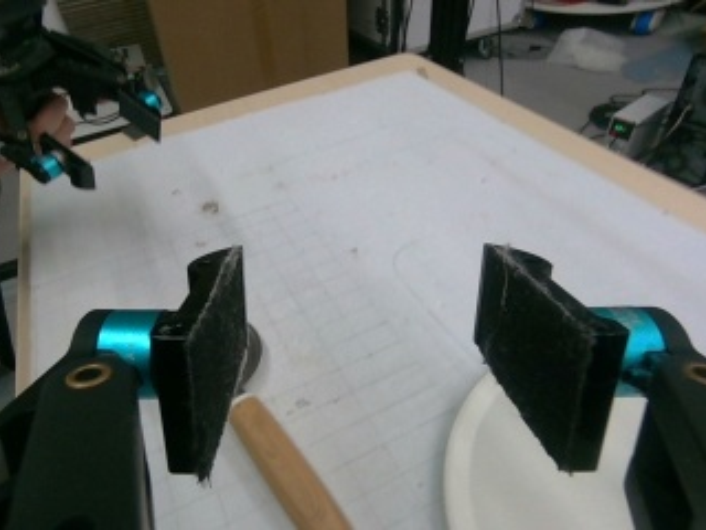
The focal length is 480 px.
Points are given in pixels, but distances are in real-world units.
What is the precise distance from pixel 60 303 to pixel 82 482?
387 mm

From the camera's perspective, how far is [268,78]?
1.92m

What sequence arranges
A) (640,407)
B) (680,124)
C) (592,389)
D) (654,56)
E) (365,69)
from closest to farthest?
(592,389), (640,407), (365,69), (680,124), (654,56)

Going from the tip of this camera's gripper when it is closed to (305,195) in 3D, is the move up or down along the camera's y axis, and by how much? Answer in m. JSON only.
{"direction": "up", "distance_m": 0.074}

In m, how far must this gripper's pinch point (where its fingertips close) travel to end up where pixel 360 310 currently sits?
0.24

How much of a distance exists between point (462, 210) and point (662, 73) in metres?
2.24

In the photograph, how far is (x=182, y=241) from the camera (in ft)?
1.38

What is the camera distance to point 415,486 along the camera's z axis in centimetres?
25.9

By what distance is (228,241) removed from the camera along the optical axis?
16.48 inches

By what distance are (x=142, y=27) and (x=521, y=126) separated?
226.0cm

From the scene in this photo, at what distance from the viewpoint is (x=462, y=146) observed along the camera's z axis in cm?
51.5

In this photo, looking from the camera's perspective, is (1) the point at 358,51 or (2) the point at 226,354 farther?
(1) the point at 358,51

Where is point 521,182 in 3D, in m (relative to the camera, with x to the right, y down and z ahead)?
(0.156, -0.077, 0.461)

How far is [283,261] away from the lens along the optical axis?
0.40m

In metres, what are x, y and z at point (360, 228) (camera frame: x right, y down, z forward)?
(0.006, -0.032, 0.422)

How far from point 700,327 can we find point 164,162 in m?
0.51

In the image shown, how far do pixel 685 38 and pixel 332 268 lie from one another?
2790mm

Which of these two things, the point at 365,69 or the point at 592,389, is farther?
the point at 365,69

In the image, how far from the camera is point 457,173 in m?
0.48

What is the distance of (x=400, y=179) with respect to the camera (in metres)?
0.47

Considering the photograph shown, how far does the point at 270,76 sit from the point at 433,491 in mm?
1923

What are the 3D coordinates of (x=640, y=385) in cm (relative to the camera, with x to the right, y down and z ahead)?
(4.3, 1.8, 7.6)

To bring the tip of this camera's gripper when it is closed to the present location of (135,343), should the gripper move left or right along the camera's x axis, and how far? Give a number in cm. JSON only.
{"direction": "left", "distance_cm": 3.3}

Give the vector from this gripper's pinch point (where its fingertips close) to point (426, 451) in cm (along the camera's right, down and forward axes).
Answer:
(4.1, 9.8, 16.0)

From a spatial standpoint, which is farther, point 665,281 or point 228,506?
point 665,281

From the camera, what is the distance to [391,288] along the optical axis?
0.37 m

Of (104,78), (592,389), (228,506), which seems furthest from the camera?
(104,78)
